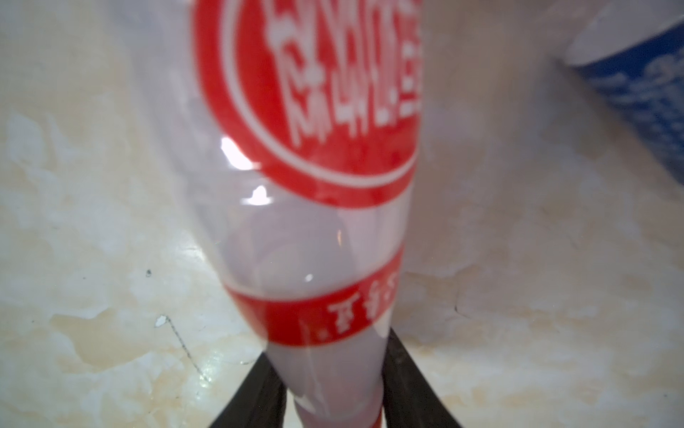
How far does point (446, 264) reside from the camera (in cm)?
9.1

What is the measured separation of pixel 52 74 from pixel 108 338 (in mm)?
99

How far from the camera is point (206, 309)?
0.100 meters

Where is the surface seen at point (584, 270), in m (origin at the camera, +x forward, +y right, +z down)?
(0.090, 0.095, 0.024)

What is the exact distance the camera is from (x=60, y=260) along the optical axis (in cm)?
9.6

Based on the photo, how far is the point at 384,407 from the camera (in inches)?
2.96

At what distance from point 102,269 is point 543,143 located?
17.0cm

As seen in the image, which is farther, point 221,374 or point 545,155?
point 221,374

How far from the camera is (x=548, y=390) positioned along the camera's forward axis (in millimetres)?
104

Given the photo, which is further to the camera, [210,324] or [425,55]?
[210,324]

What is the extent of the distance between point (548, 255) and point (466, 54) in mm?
75

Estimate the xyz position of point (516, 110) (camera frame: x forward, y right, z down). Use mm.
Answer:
(78, 60, -28)

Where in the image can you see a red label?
[314, 186]

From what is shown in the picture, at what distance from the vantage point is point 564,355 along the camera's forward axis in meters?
0.100

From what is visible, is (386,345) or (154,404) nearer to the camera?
(386,345)

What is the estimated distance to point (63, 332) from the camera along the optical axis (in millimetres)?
105

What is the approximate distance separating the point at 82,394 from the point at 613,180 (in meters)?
0.236

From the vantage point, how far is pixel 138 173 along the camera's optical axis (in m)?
0.087
